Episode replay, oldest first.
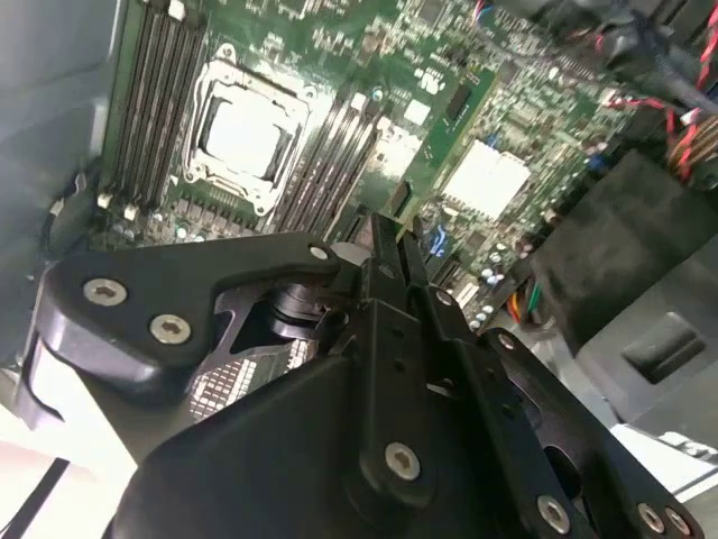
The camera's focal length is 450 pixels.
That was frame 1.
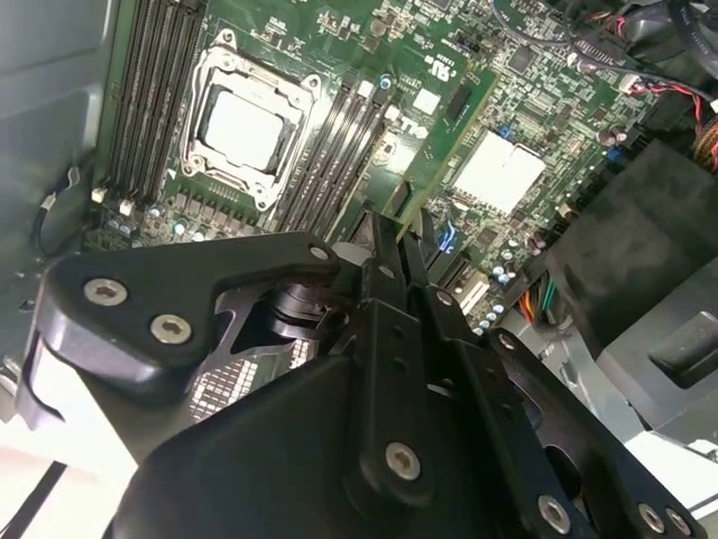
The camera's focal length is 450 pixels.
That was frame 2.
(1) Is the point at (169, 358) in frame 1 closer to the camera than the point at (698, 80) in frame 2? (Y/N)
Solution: Y
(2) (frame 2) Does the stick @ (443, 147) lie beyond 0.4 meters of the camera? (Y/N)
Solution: N
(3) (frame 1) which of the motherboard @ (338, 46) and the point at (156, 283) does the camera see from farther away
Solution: motherboard @ (338, 46)
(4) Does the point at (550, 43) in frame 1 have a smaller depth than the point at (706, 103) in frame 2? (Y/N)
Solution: N
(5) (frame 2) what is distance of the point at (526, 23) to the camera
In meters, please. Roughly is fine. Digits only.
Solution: 0.25
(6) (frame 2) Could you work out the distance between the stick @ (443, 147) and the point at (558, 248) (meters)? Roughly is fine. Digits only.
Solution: 0.10
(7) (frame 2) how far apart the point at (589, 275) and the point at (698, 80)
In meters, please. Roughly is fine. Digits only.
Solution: 0.12
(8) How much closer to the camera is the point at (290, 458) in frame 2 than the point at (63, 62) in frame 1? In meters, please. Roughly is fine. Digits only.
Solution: 0.17
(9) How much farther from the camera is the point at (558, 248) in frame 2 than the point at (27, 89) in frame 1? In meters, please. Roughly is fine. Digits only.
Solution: 0.07
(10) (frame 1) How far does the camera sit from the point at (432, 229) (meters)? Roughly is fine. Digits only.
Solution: 0.33
